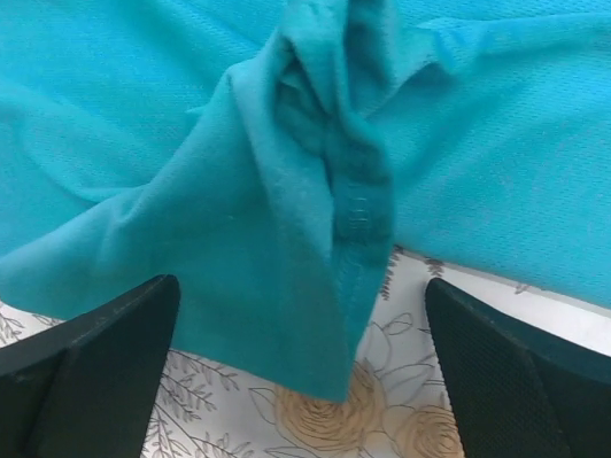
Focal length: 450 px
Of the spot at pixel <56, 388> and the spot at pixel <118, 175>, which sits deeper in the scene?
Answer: spot at pixel <118, 175>
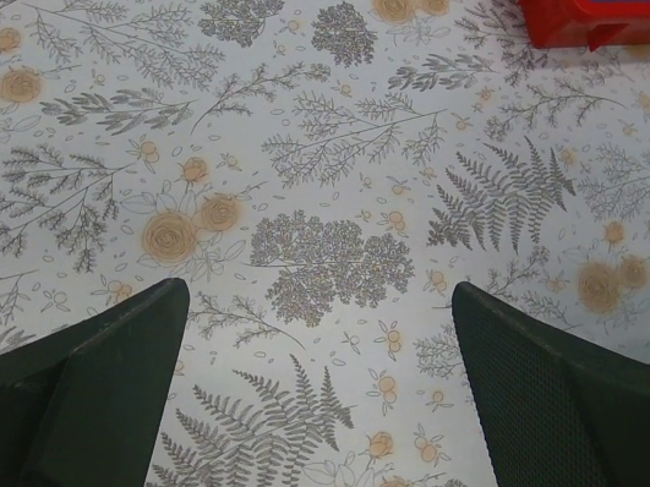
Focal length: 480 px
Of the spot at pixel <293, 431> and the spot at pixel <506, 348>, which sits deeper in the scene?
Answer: spot at pixel <293, 431>
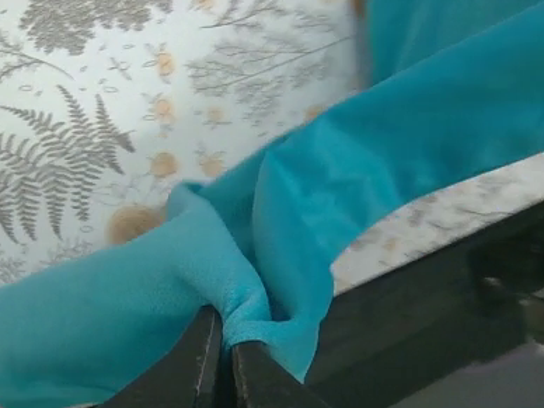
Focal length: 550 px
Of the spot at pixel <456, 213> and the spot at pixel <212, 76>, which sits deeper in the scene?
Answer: spot at pixel <456, 213>
